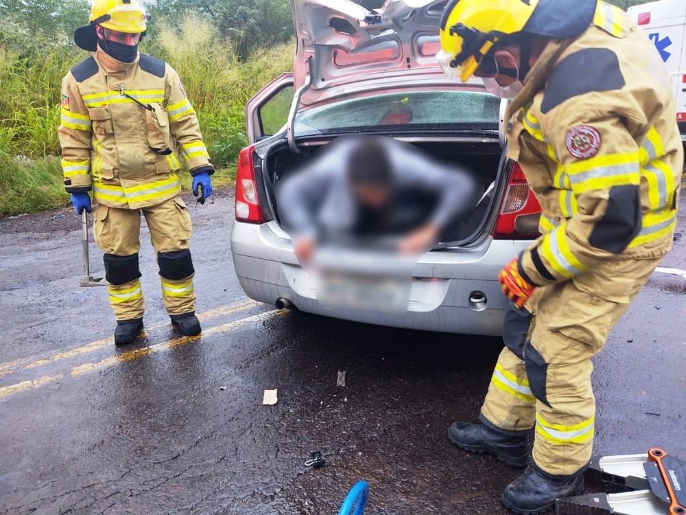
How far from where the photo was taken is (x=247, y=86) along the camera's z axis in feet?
36.4

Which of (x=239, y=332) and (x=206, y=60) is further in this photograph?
(x=206, y=60)

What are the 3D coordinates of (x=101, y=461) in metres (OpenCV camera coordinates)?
(-1.03, 0.87, 2.53)

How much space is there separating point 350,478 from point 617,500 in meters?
0.97

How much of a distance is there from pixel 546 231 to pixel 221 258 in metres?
3.66

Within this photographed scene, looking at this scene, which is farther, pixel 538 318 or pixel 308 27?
pixel 308 27

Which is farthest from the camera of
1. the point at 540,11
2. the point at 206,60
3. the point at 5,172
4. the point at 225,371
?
the point at 206,60

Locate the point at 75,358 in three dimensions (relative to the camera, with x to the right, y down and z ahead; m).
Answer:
(-1.58, 0.60, 3.48)

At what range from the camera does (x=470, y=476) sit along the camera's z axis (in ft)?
7.72

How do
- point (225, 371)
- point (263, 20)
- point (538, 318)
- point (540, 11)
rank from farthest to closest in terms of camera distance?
point (263, 20) → point (225, 371) → point (538, 318) → point (540, 11)

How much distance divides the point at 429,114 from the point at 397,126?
0.21 meters

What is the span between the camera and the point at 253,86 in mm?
11227

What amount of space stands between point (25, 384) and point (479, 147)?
9.03 feet

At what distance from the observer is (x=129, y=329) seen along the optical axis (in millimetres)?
3666

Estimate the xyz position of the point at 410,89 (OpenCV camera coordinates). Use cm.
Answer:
(38, -95, 333)

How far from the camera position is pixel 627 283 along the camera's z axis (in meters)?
1.90

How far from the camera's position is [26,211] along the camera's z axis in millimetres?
7359

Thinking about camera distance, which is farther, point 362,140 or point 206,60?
point 206,60

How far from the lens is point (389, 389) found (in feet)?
9.78

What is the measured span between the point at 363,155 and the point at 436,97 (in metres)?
0.76

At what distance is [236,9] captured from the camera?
15648 mm

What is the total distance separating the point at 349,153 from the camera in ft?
9.61

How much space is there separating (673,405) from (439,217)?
1.41 metres
